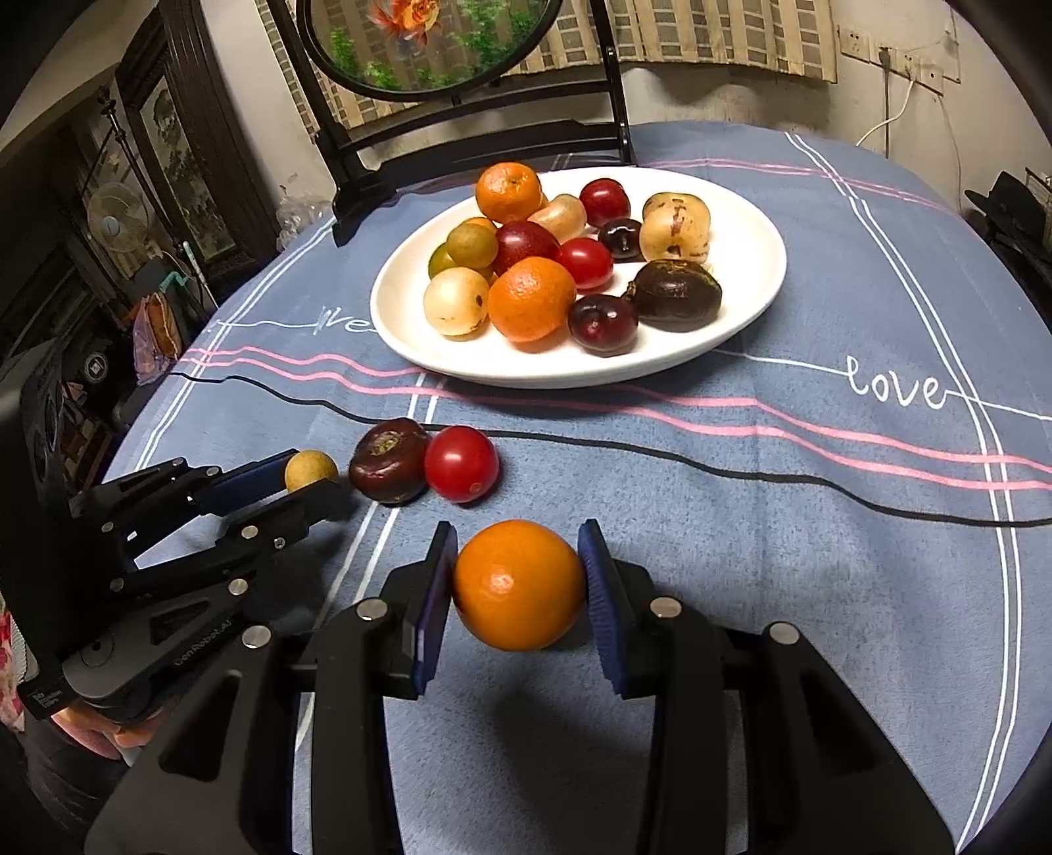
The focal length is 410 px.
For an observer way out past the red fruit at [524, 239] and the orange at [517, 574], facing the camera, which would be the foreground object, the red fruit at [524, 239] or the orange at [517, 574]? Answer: the red fruit
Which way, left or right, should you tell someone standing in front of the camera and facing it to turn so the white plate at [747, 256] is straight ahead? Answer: left
